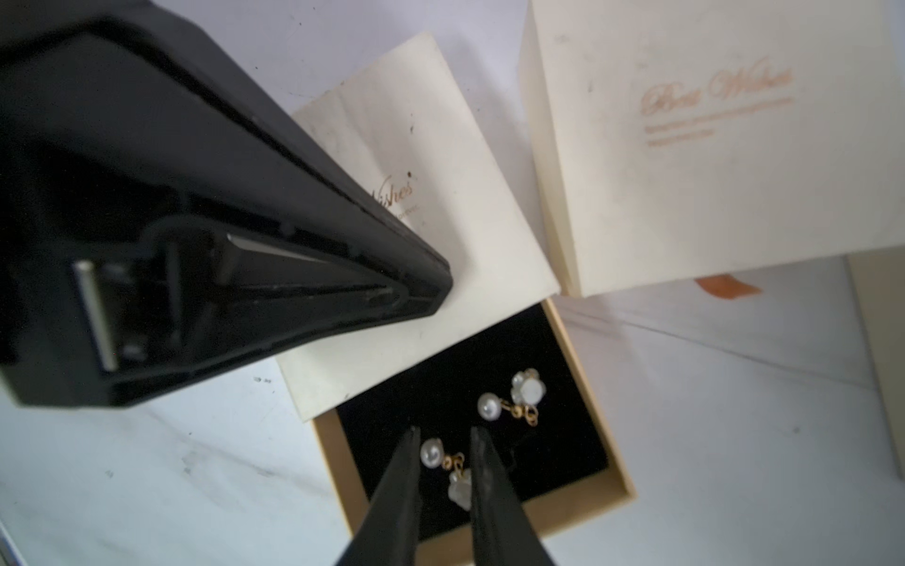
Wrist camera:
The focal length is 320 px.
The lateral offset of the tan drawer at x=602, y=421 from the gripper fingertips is forty-eight millimetres right.
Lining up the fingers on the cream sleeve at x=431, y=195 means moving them five millimetres left and sixty-three millimetres up.
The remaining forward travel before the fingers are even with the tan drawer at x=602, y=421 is six millimetres.
